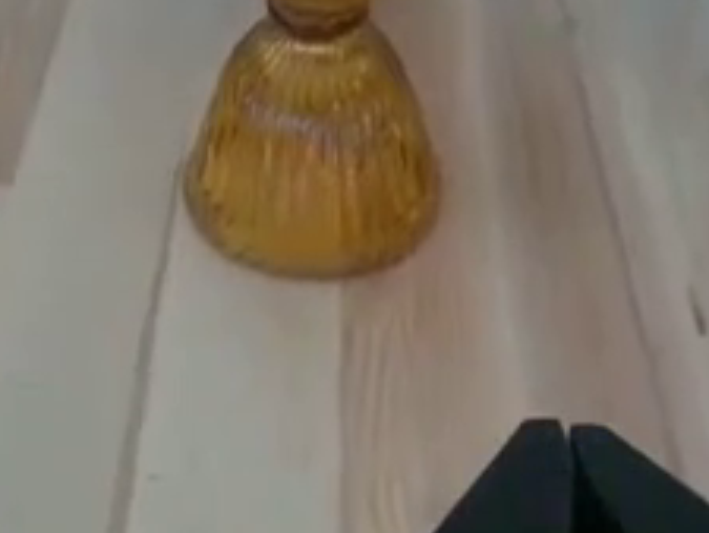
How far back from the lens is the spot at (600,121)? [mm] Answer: That's 312 mm.
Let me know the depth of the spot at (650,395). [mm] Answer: Maybe 242 mm.
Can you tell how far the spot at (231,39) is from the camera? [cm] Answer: Roughly 33.1 cm.
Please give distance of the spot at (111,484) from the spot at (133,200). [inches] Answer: approx 3.4 in
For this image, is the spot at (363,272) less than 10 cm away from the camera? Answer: No
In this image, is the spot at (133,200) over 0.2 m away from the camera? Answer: Yes
